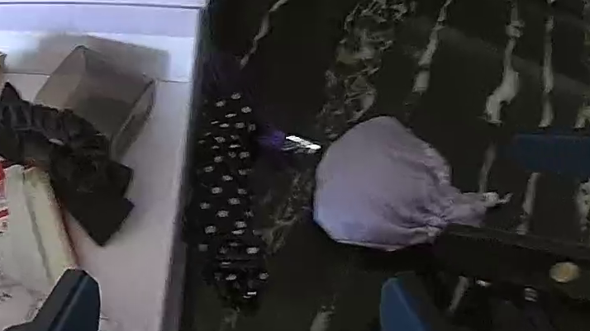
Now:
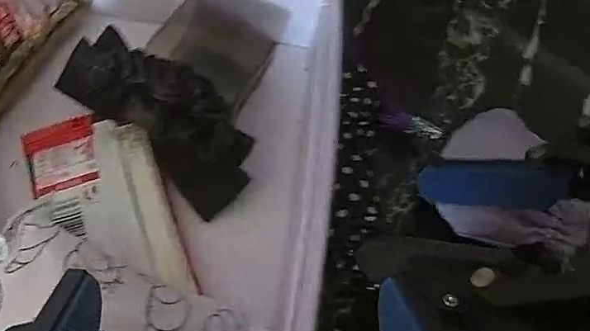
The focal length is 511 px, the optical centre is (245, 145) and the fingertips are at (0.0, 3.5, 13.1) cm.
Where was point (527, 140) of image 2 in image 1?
[407, 144]
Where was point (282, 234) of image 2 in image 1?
[164, 252]
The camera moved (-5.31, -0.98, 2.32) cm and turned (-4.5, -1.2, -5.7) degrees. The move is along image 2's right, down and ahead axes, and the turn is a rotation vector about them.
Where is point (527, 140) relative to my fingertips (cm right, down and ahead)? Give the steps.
In image 1: (407, 144)
Lens distortion: too large to triangulate
Depth ≈ 22.8 cm
Right of the camera ≈ 14.2 cm
Down from the camera ≈ -0.3 cm
From the fingertips = (right, down, depth) − fingertips = (14.2, -0.3, 22.8) − (0.0, 3.5, 13.1) = (14.2, -3.8, 9.7) cm
Is that point where the fingertips would close? no
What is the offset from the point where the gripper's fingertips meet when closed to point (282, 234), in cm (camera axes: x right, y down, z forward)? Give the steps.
In image 1: (164, 252)
Lens distortion: small
Without the rotation = (164, 252) rotated by (4.5, 1.2, 5.7) degrees = (168, 203)
Shift in x = 168 − 282 = -114 px
Pixels from centre = 168 − 245 = -77 px
Depth = (focal length × move right − pixels from centre × move ahead) ÷ shift = (511 × (-5.31) − (-77) × 2.32) ÷ (-114) = (-2713.41 − (-178.64)) ÷ (-114) = -2534.77 ÷ (-114) = 22.2 cm
Right of the camera = (x − centre x) × depth ÷ focal length = (282 − 245) × 22.2 ÷ 511 = 1.6 cm
Down from the camera = (y − centre y) × depth ÷ focal length = (234 − 145) × 22.2 ÷ 511 = 3.9 cm
From the fingertips = (right, down, depth) − fingertips = (1.6, 3.9, 22.2) − (0.0, 3.5, 13.1) = (1.6, 0.4, 9.1) cm
Is that point where the fingertips would close? no
